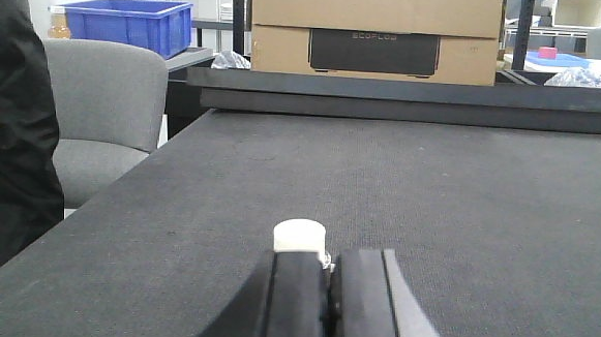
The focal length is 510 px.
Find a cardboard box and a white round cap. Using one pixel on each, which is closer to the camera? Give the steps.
Cardboard box: at (378, 17), depth ≈ 90.5 cm
White round cap: at (301, 235), depth ≈ 30.8 cm
Compare the depths: 30.8 < 90.5
Answer: white round cap
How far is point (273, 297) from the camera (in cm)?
9.0
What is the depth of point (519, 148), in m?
0.816
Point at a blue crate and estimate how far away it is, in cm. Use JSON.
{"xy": [129, 22], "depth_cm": 140.4}
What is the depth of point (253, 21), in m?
1.006
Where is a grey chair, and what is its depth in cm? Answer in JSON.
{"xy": [104, 115], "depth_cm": 114.4}
